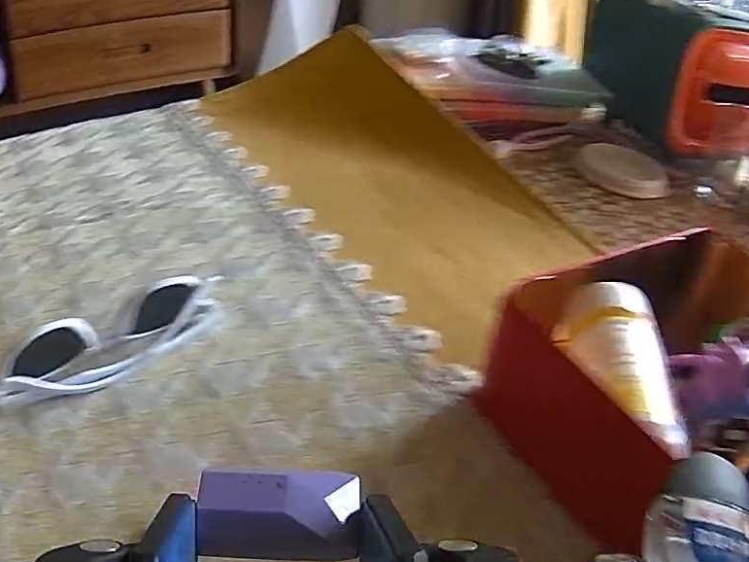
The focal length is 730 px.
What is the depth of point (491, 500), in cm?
30.2
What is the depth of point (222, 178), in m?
0.52
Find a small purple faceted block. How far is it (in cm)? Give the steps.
Position in the image: (274, 515)
Edges: (278, 560), (281, 470)
Size in pixels = sqrt((281 - 278)^2 + (560 - 470)^2) = 90 px
Real size ≈ 1.9 cm
Depth = focal length * real size / size in pixels = 730 * 1.9 / 90 = 15.4 cm
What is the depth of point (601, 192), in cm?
54.2
